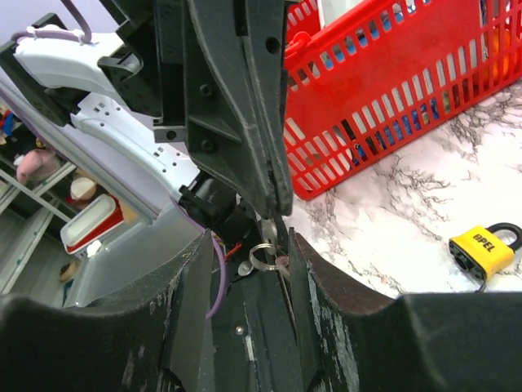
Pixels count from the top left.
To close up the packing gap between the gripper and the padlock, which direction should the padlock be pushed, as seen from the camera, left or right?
left
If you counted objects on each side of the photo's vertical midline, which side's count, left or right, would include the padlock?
right
